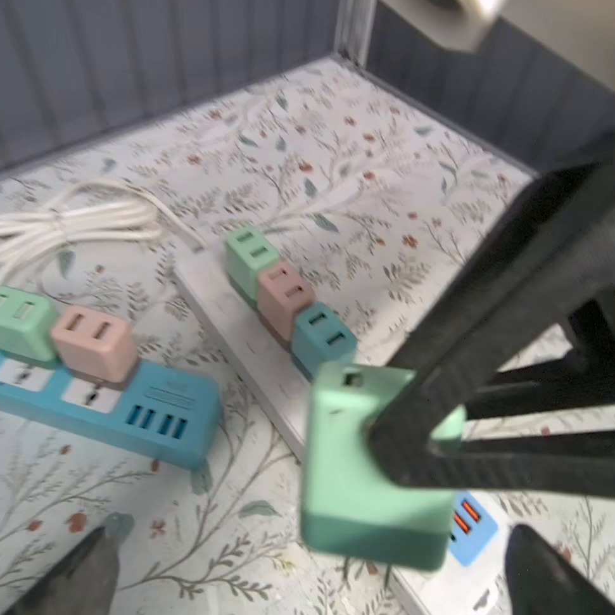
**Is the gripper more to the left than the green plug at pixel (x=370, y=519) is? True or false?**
True.

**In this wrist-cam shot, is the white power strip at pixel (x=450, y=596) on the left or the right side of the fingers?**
Right.

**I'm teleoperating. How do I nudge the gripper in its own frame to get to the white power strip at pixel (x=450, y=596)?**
3.1 inches to the right / 5.9 inches down / 3.2 inches forward.

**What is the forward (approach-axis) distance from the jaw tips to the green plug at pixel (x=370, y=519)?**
0.7 inches.

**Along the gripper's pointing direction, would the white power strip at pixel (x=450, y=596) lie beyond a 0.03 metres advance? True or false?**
True.

